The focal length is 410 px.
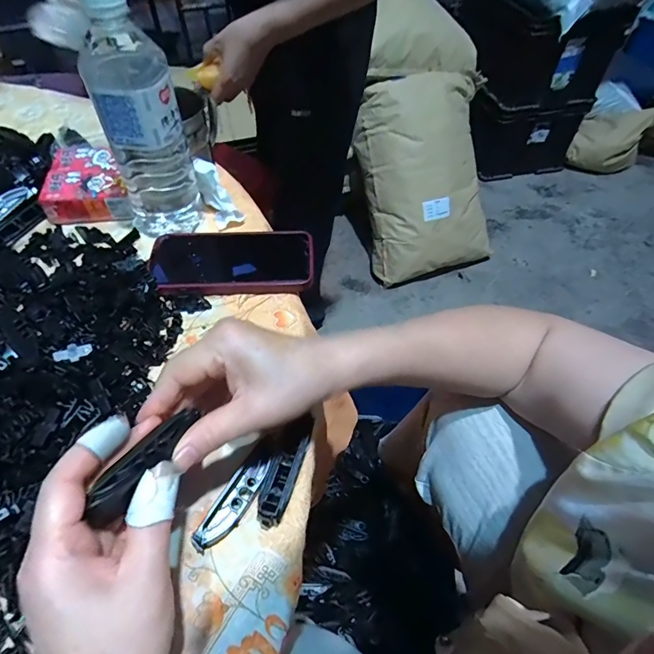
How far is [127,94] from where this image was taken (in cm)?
32.7

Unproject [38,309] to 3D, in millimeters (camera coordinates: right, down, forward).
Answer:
(-251, -15, 357)

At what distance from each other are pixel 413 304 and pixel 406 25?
86.7cm

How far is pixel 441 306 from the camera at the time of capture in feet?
4.882

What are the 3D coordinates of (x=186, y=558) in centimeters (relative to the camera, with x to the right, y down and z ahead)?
(-8.9, 14.6, 25.8)

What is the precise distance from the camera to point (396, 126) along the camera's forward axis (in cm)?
125.0

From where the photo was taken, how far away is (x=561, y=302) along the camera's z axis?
4.835 ft

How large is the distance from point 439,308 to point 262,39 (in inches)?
43.81

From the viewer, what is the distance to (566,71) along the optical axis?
5.092 feet

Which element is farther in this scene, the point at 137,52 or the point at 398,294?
the point at 398,294

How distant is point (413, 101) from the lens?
3.976ft

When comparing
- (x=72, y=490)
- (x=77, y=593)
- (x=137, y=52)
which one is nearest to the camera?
(x=77, y=593)

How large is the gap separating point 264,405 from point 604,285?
1.667m

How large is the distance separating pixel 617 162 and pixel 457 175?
1177 mm

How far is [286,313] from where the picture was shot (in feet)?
1.250

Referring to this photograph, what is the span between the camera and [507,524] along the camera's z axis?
0.365m

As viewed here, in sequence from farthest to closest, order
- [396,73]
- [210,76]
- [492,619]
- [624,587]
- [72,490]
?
[396,73], [210,76], [492,619], [624,587], [72,490]

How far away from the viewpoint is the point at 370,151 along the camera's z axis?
1340 mm

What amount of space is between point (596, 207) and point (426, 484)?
72.58 inches

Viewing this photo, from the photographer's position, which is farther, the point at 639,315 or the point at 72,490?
the point at 639,315

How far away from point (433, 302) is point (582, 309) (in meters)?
0.539

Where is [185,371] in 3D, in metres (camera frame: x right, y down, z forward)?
(-0.080, 0.025, 0.232)

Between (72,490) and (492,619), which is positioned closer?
(72,490)
